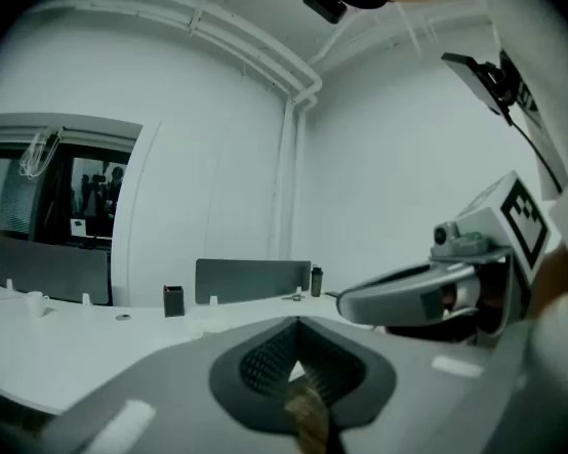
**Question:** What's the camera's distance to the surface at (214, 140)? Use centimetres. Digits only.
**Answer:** 98.9

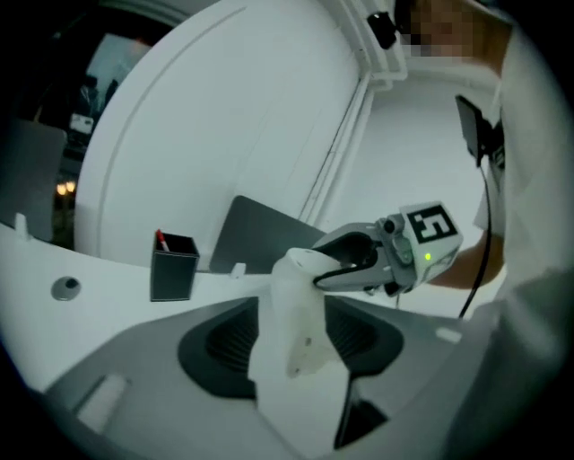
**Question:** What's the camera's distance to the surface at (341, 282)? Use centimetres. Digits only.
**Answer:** 14.4

